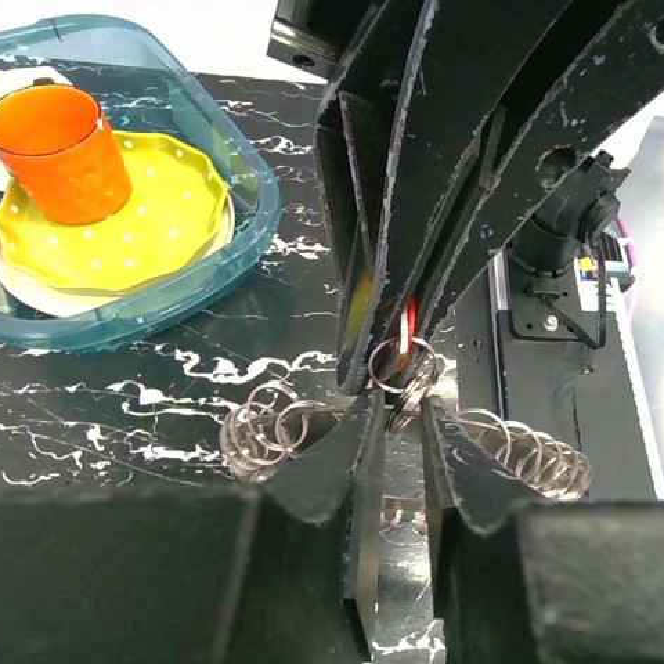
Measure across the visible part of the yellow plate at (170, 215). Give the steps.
Real size ~ 19.1 cm
Edges: (11, 265), (213, 169)
Size in pixels = sqrt((213 - 11)**2 + (265 - 169)**2) = 224 px
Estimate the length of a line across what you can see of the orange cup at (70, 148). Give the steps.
Real size ~ 8.2 cm
Edges: (16, 176), (110, 129)
Size in pixels = sqrt((110 - 16)**2 + (176 - 129)**2) = 105 px
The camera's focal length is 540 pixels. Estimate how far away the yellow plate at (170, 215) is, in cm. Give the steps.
Depth = focal length * real size / size in pixels = 540 * 19.1 / 224 = 46.0 cm
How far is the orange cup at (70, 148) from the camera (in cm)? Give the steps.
Depth = focal length * real size / size in pixels = 540 * 8.2 / 105 = 42.2 cm
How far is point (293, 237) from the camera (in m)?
0.534
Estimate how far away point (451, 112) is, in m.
0.100
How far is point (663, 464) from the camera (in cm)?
45.6
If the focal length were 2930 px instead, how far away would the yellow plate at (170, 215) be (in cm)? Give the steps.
Depth = focal length * real size / size in pixels = 2930 * 19.1 / 224 = 249.8 cm
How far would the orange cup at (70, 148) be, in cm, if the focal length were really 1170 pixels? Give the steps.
Depth = focal length * real size / size in pixels = 1170 * 8.2 / 105 = 91.4 cm
